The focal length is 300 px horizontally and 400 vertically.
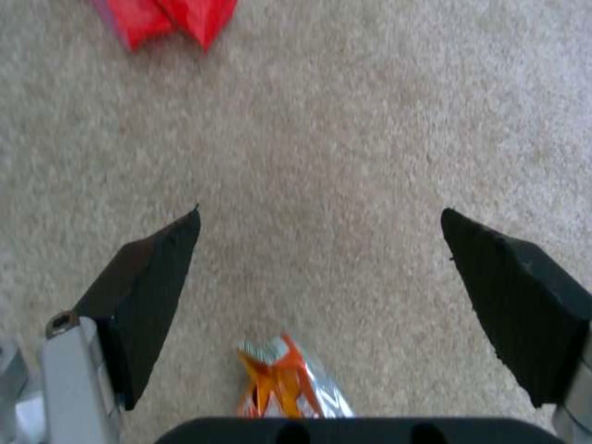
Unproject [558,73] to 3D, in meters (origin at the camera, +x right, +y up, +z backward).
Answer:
(0.303, 0.128, -0.343)

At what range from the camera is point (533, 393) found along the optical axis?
80 mm

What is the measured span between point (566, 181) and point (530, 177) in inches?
1.84

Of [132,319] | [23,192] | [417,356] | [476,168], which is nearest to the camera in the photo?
[132,319]

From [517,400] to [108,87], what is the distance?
342 millimetres

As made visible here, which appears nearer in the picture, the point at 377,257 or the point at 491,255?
the point at 491,255

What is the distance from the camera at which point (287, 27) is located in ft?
0.830

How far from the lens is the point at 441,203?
0.253 metres

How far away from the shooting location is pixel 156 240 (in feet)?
0.306

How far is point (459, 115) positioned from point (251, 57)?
0.655ft

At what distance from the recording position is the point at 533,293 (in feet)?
0.263

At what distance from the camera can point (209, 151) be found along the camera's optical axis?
0.689 feet

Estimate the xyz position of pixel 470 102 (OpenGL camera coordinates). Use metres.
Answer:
(0.172, 0.087, -0.294)

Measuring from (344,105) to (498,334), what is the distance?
0.620ft

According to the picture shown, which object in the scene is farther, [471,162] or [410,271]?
[471,162]

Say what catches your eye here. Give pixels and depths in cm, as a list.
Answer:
- orange wrapper (287,383): 14.8 cm
- red wrapper (166,19): 20.6 cm

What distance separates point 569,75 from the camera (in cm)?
34.7

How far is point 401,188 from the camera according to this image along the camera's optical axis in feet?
0.809
